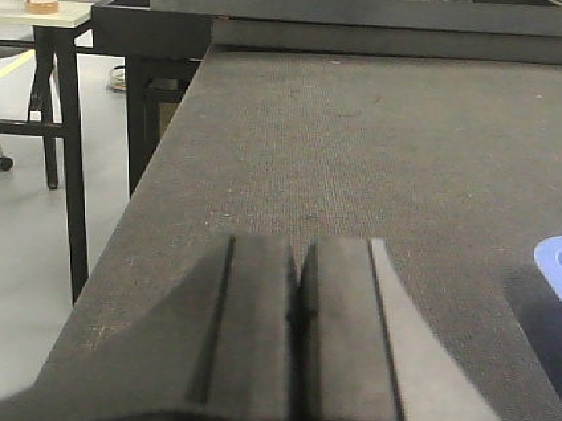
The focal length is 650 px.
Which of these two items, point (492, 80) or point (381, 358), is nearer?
point (381, 358)

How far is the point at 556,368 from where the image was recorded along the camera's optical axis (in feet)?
1.111

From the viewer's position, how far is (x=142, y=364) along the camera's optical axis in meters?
0.077

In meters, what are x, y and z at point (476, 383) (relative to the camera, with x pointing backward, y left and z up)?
(-0.331, -0.095, -0.084)

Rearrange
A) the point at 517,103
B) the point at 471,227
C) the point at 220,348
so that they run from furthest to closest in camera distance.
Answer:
the point at 517,103 > the point at 471,227 > the point at 220,348

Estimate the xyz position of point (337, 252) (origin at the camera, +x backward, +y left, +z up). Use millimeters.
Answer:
(-107, -9, -7)

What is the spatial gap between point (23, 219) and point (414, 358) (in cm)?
243.7

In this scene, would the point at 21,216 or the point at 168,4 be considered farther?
the point at 21,216

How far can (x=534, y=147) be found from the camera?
646 mm

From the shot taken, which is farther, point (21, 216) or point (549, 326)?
point (21, 216)

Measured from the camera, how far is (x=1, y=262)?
2076 mm

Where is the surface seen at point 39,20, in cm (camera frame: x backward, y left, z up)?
(-131.2, 49.3, 38.8)

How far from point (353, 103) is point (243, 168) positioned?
23.9 cm

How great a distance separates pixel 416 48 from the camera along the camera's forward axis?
0.956 metres

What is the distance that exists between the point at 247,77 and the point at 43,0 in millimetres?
726

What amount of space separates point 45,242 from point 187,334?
223.7 centimetres

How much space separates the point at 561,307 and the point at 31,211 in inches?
89.54

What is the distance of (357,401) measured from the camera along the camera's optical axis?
0.077 meters

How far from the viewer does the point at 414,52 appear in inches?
37.55

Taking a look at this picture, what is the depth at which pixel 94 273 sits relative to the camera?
0.412 m

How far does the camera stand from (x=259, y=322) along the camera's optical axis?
0.088m

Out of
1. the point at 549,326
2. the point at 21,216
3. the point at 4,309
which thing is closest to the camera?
the point at 549,326

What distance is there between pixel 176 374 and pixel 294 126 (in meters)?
0.604
